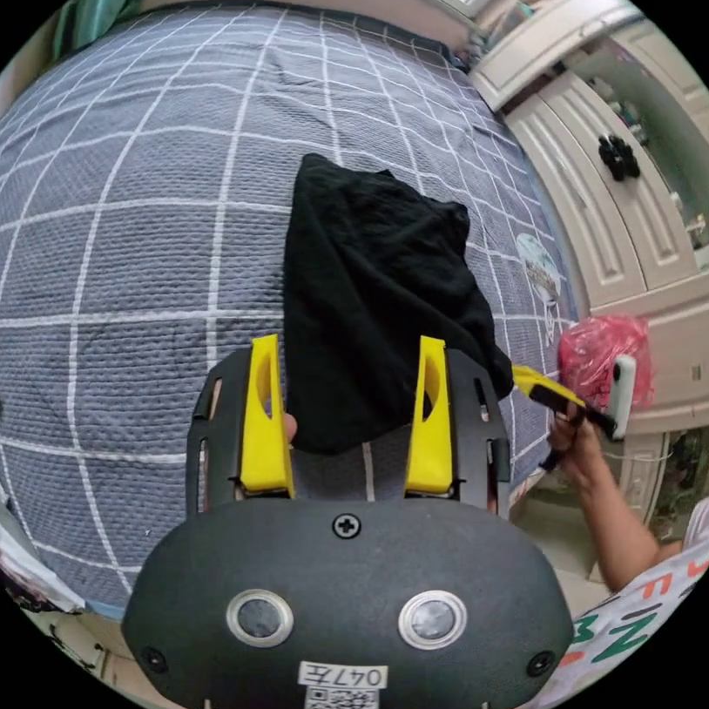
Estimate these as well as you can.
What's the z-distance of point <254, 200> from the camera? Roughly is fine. 27 centimeters
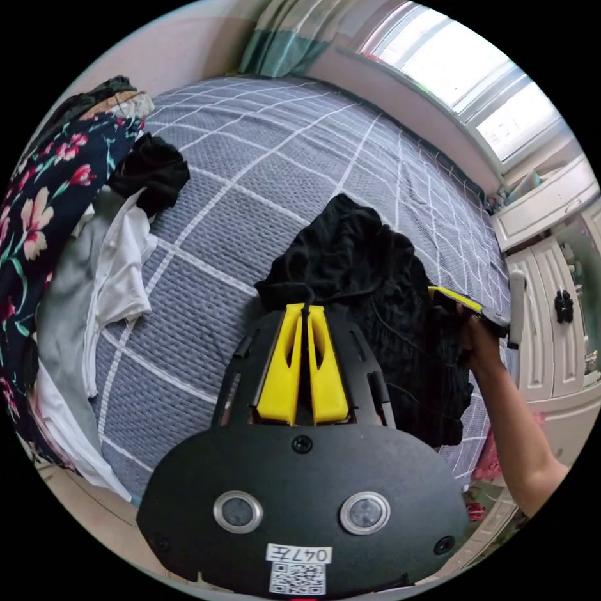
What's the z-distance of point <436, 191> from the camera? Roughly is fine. 61 centimeters
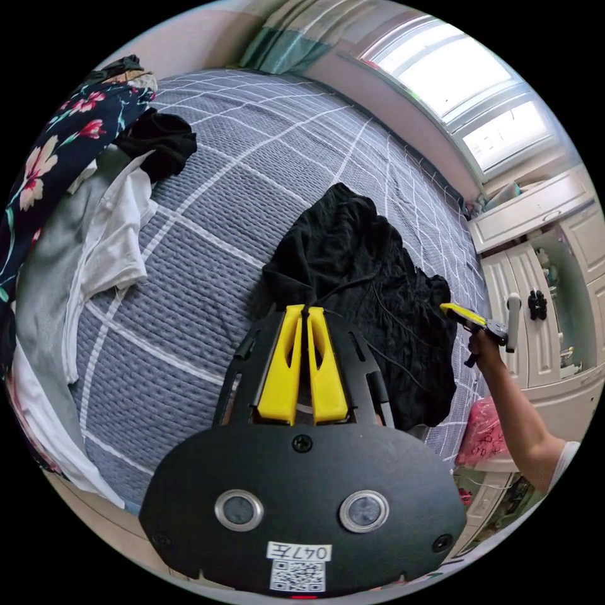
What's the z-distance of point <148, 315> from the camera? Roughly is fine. 15 centimeters
